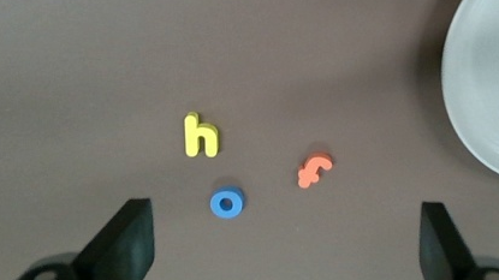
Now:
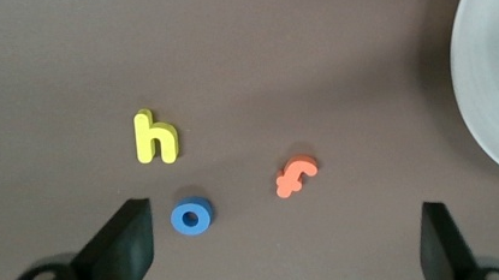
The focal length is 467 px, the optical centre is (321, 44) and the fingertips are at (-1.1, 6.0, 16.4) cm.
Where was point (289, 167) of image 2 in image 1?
[309, 162]
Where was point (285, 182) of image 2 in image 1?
[305, 174]
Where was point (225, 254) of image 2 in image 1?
[253, 235]
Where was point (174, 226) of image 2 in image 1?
[213, 210]
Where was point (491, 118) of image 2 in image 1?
[475, 124]
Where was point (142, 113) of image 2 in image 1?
[191, 115]
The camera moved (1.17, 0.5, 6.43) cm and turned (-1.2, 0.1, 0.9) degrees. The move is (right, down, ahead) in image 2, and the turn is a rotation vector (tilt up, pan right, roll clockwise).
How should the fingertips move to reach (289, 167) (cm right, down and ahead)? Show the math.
Match in image 1: (309, 162)
Lens distortion: small
Without the rotation = (309, 162) rotated by (1.2, -0.1, -0.9) degrees = (310, 152)
Shift in x = 310 − 289 = 21 px
Pixels from centre = 310 − 321 = -11 px
Depth = (focal length × move right − pixels from centre × move ahead) ÷ shift = (467 × 1.17 − (-11) × 6.43) ÷ 21 = (546.39 − (-70.73)) ÷ 21 = 617.12 ÷ 21 = 29.4 cm
Right of the camera = (x − centre x) × depth ÷ focal length = (289 − 321) × 29.4 ÷ 467 = -2.0 cm
Down from the camera = (y − centre y) × depth ÷ focal length = (167 − 44) × 29.4 ÷ 467 = 7.7 cm
From the fingertips = (right, down, depth) − fingertips = (-2.0, 7.7, 29.4) − (-1.1, 6.0, 16.4) = (-0.9, 1.7, 13.0) cm
If I closed now, would that point be between the fingertips? no
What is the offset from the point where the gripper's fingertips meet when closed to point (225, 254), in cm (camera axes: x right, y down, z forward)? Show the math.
Match in image 1: (253, 235)
Lens distortion: small
Without the rotation = (253, 235) rotated by (1.2, -0.1, -0.9) degrees = (256, 225)
Shift in x = 256 − 225 = 31 px
Pixels from centre = 256 − 321 = -65 px
Depth = (focal length × move right − pixels from centre × move ahead) ÷ shift = (467 × 1.17 − (-65) × 6.43) ÷ 31 = (546.39 − (-417.95)) ÷ 31 = 964.34 ÷ 31 = 31.1 cm
Right of the camera ≈ -6.5 cm
Down from the camera ≈ 14.1 cm
From the fingertips = (right, down, depth) − fingertips = (-6.5, 14.1, 31.1) − (-1.1, 6.0, 16.4) = (-5.4, 8.1, 14.7) cm
If I closed now, would that point be between the fingertips? no
